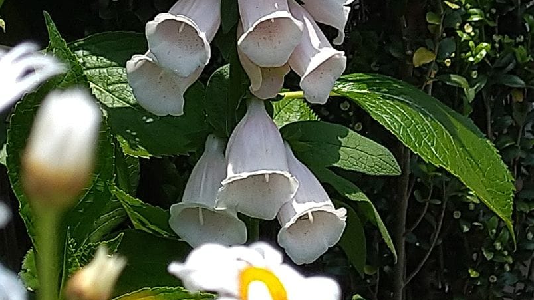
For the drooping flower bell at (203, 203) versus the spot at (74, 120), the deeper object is the drooping flower bell at (203, 203).
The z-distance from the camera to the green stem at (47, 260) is nine inches.
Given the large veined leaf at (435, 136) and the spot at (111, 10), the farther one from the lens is the spot at (111, 10).
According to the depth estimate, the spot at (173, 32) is twenty-two inches from the camera.
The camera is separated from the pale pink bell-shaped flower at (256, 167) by twenty-one inches.
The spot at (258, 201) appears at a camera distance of twenty-two inches.
